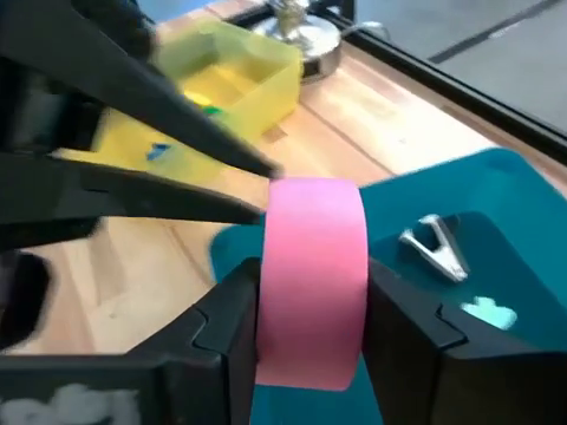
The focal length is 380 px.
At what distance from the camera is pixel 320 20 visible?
525 mm

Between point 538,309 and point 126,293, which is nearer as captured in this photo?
point 538,309

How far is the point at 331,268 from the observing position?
8.7 centimetres

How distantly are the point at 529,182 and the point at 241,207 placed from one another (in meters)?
0.274

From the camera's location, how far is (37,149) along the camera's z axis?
120mm

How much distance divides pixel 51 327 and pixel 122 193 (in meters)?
0.280

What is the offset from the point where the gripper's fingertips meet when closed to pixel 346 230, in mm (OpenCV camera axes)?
(6, -14, -18)

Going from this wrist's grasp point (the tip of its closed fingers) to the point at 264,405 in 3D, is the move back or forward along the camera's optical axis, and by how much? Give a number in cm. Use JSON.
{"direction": "forward", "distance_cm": 15.3}

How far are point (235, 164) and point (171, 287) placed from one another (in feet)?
0.838

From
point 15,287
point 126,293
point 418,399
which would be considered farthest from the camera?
point 126,293

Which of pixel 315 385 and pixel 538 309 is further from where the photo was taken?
pixel 538 309

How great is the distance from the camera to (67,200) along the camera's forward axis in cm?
10.5

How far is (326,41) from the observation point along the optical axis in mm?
498

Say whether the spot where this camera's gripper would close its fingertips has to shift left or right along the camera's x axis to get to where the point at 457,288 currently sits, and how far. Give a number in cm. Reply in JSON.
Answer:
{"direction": "right", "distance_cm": 13.0}

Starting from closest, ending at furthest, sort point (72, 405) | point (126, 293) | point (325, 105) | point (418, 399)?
point (72, 405) < point (418, 399) < point (126, 293) < point (325, 105)

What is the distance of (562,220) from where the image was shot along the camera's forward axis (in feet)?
0.900

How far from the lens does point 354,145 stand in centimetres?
42.2

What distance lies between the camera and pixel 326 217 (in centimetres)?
9.3

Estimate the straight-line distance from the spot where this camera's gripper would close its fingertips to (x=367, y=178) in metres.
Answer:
0.296

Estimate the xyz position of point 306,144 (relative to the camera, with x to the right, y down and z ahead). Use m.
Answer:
(0.026, -0.076, 0.431)

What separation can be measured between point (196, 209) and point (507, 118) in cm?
40.6

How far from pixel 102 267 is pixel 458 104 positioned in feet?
1.382

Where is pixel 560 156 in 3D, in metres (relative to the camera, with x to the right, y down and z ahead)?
(0.270, -0.055, 0.376)

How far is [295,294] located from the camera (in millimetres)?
85

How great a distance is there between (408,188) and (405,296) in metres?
0.244

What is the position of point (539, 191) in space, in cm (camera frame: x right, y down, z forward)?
(19.0, -1.5, 28.7)
